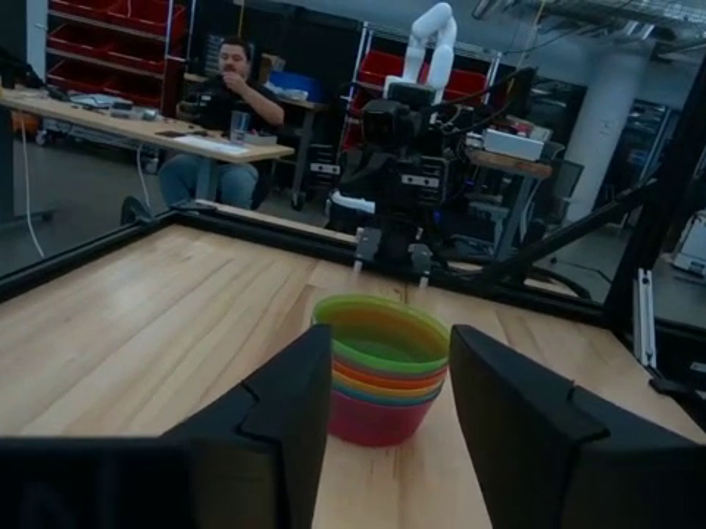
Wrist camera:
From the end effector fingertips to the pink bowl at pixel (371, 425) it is 269 mm.
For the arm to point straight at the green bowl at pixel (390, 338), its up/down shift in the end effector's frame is 153 mm down.
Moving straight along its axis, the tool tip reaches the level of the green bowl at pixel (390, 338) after 292 mm.
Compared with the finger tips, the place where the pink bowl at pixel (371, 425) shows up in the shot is lower.
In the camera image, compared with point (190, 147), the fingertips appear lower.
